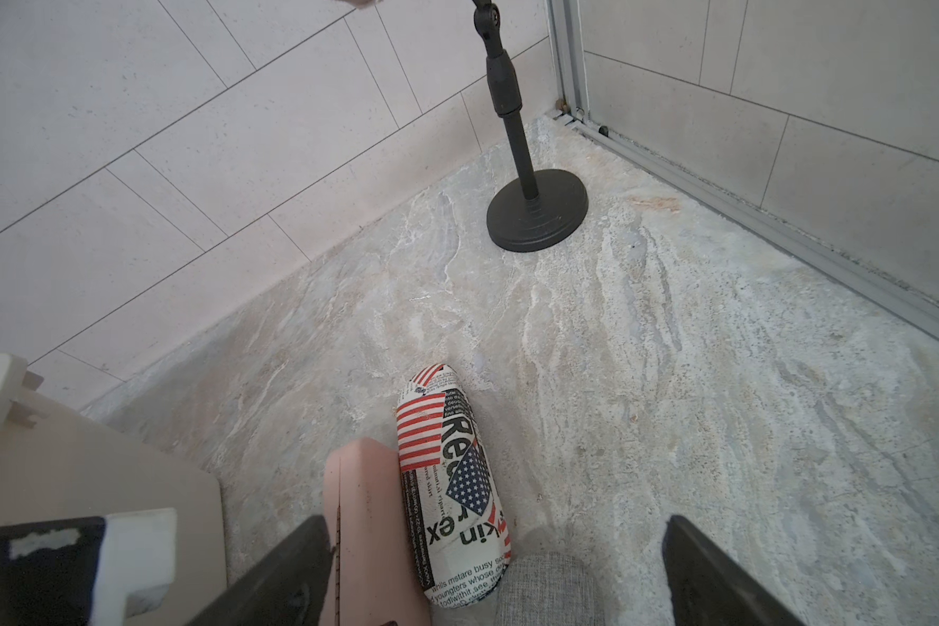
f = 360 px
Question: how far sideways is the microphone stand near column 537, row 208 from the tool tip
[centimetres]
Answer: Something like 4.6 cm to the right.

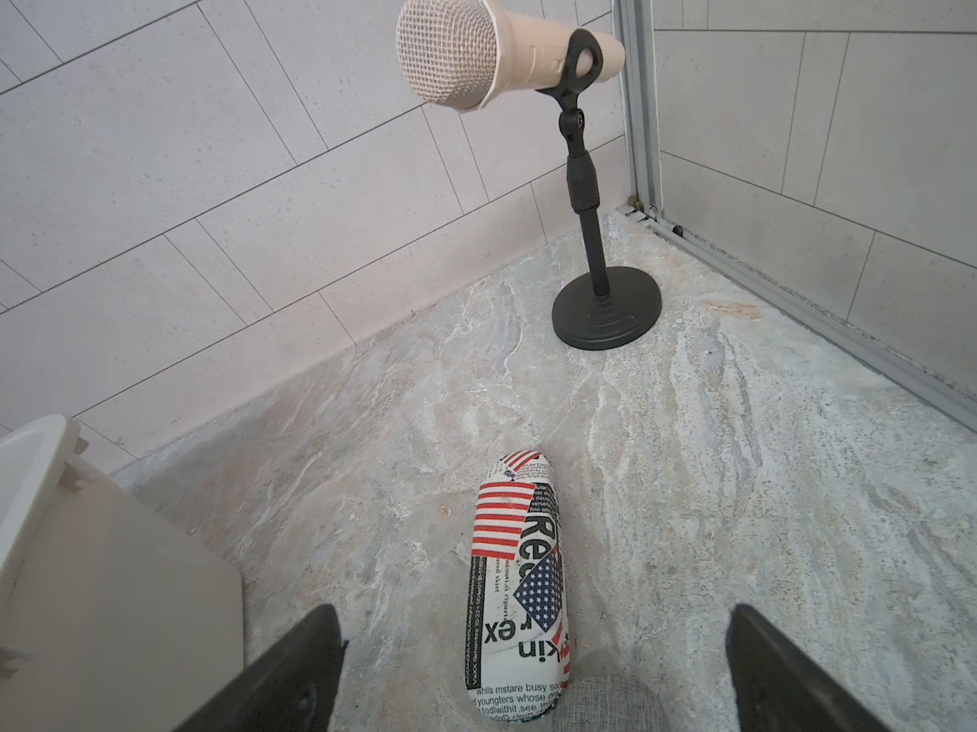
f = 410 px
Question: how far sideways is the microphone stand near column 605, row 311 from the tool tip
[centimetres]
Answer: Something like 7.4 cm to the right.

